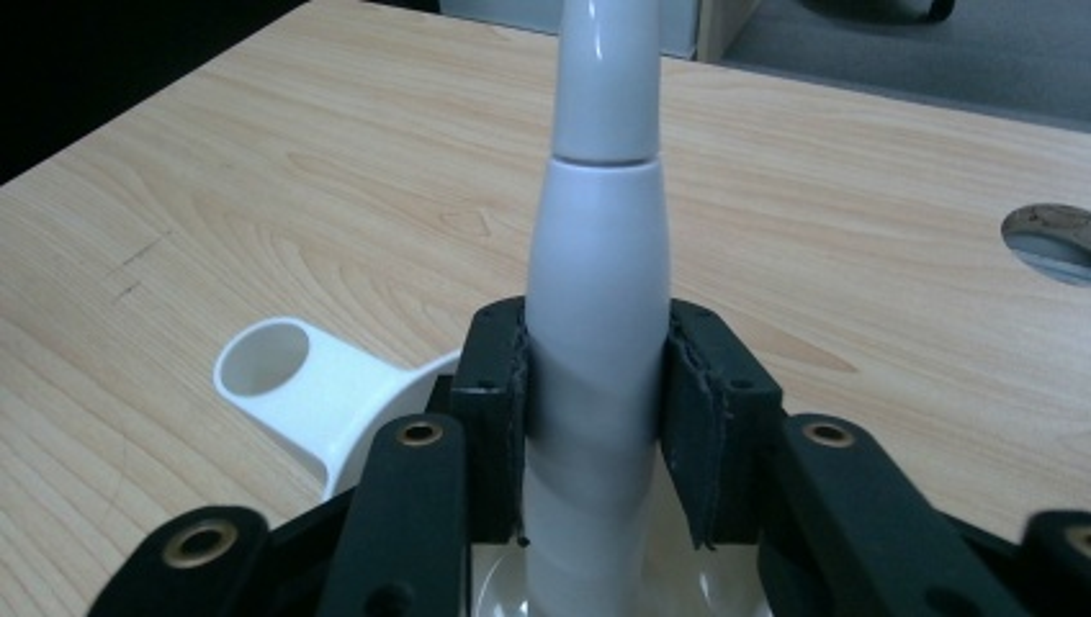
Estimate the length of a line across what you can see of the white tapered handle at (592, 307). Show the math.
Real size ≈ 2.2 cm
Opposite edges: (525, 307), (667, 309)
Apparent size = sqrt((667 - 525)^2 + (309 - 307)^2) = 142 px
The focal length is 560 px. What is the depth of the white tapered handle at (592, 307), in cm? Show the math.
Depth = focal length * real size / apparent size = 560 * 2.2 / 142 = 8.7 cm
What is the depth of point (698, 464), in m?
0.078
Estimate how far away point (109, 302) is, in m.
0.279
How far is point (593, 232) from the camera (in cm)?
7.8
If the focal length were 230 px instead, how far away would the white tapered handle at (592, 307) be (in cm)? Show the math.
Depth = focal length * real size / apparent size = 230 * 2.2 / 142 = 3.6 cm
